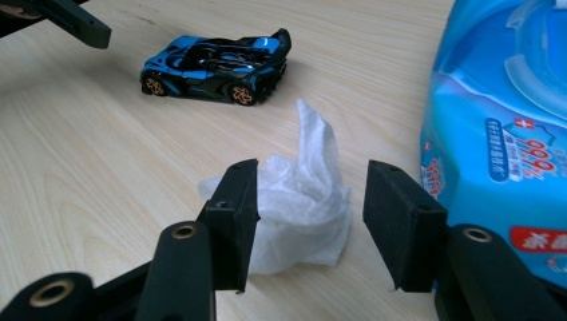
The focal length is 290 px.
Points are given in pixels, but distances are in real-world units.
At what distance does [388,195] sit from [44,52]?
472 millimetres

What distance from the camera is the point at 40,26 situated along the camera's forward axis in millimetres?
443

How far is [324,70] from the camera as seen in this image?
260 mm

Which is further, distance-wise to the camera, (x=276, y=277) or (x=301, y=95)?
(x=301, y=95)

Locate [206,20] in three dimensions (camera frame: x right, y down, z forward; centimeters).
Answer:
(-9.7, -17.6, 36.5)

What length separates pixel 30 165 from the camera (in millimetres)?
235

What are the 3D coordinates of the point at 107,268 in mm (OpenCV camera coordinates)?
(-102, 62, 167)

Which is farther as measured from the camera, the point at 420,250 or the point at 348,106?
the point at 348,106

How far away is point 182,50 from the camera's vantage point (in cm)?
27.0

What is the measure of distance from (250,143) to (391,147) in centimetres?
9.8

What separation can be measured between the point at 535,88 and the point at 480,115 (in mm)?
28

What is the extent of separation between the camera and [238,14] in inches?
14.36

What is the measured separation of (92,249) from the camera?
0.579 ft

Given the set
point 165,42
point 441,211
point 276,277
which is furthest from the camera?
point 165,42

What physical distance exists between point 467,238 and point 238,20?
355 millimetres

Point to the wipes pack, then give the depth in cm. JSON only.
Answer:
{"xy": [508, 134], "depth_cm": 11.6}

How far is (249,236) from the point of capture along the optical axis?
0.08 m

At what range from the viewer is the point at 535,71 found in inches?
5.21
